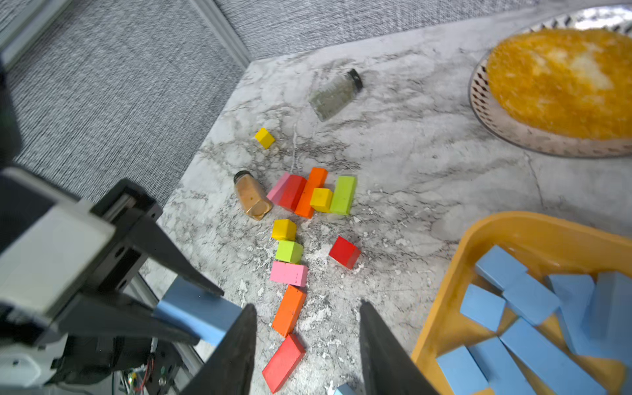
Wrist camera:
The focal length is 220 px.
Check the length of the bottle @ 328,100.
roughly 10.7 cm

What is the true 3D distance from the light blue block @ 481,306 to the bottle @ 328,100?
roughly 38.9 cm

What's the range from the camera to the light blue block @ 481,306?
roughly 21.4 cm

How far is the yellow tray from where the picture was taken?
roughly 21.3 cm

